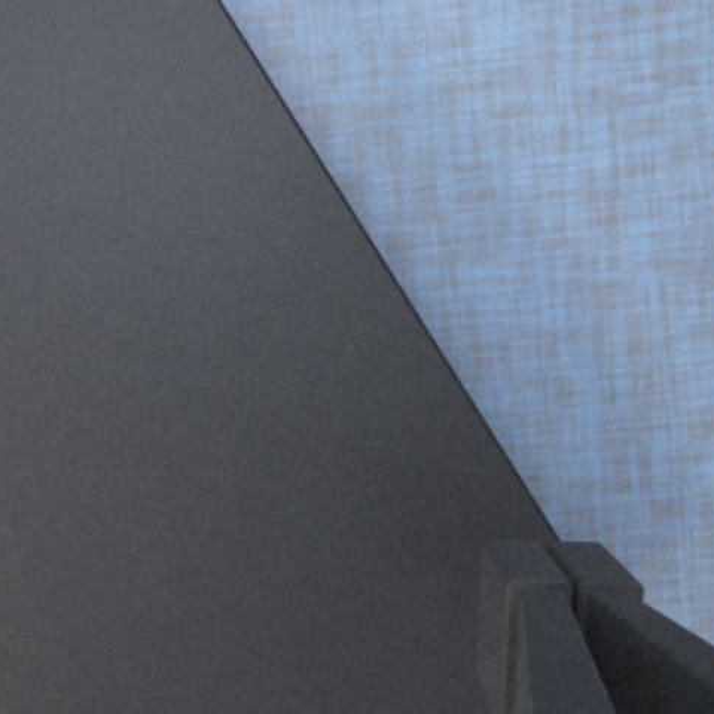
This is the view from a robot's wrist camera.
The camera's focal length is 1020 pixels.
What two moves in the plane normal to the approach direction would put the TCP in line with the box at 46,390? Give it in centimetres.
9.1cm left and 3.2cm up should do it.
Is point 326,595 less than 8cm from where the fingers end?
Yes.
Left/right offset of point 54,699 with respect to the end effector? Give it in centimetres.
Looks like 9.1cm left.
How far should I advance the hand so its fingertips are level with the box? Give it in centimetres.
About 3.4cm, forward only.
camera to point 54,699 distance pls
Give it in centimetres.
Roughly 21.1cm.
